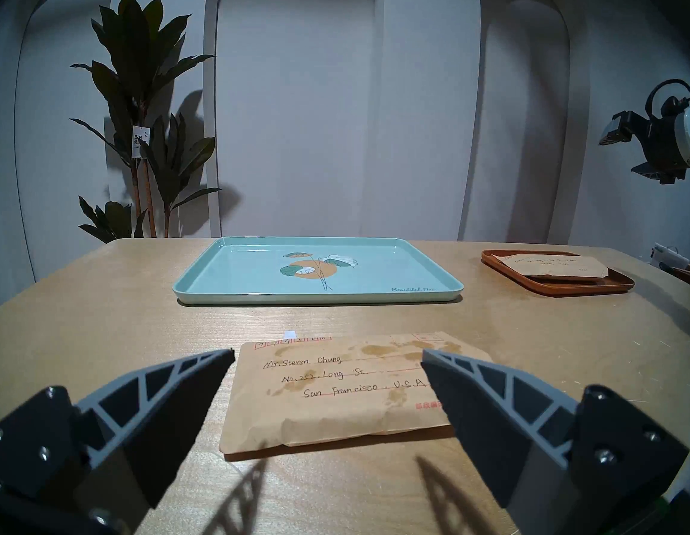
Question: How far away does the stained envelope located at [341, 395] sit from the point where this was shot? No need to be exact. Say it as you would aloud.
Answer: Seventeen centimetres

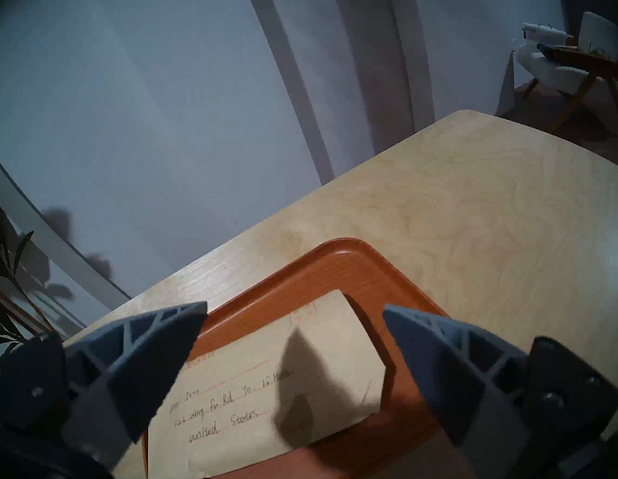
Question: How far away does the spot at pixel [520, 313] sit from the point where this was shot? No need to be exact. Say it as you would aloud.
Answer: Seventeen centimetres

